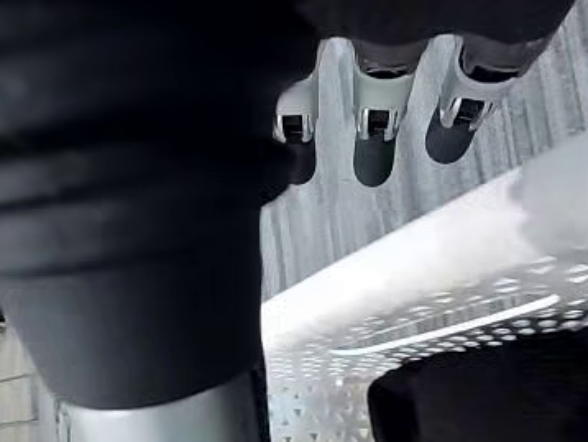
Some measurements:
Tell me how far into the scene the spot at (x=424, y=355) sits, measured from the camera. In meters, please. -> Approximately 0.217m.
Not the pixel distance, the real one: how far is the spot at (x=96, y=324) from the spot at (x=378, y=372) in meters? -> Best guess: 0.218m.
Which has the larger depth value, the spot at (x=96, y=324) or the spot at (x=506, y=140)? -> The spot at (x=506, y=140) lies farther out.
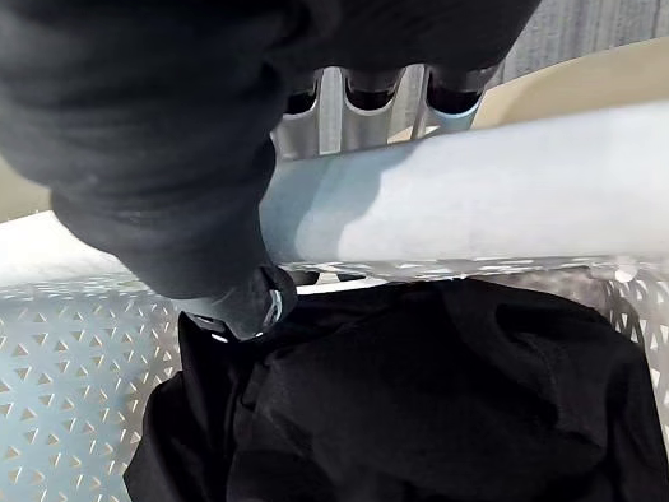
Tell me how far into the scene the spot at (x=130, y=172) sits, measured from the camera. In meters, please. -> Approximately 0.045m.
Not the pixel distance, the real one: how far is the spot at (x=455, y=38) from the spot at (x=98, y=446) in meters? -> Best guess: 0.229m.
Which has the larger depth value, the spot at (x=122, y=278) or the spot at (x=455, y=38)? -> The spot at (x=122, y=278) lies farther out.
